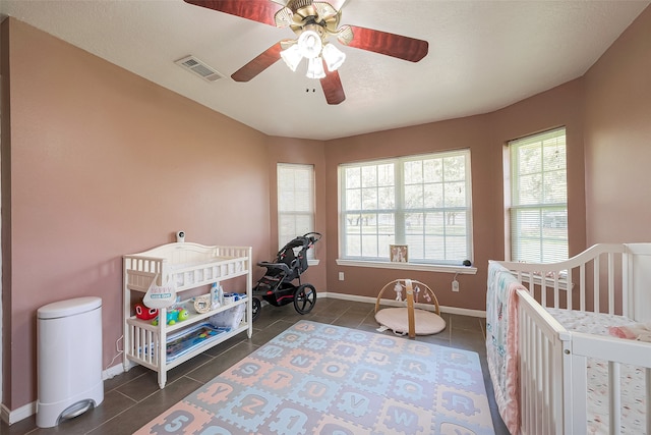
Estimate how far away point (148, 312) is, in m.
2.029
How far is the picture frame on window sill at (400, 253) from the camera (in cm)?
349.8
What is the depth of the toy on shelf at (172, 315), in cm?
204.9
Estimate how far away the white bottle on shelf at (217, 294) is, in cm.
229.1
